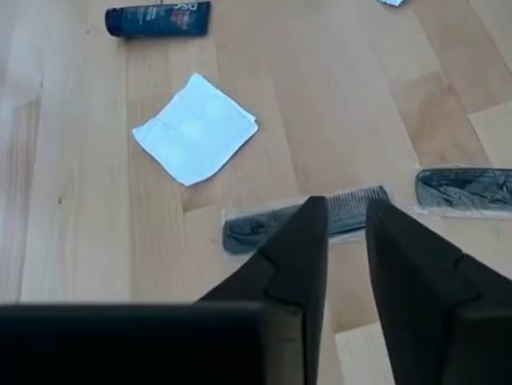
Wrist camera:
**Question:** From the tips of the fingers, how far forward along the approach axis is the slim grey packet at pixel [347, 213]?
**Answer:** 18 cm.

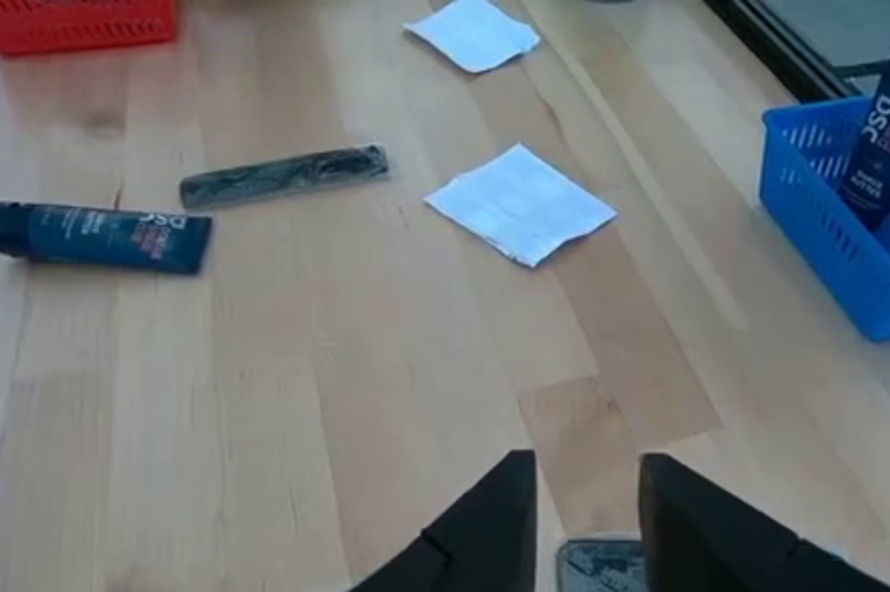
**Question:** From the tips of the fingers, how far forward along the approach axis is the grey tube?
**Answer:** 14 cm.

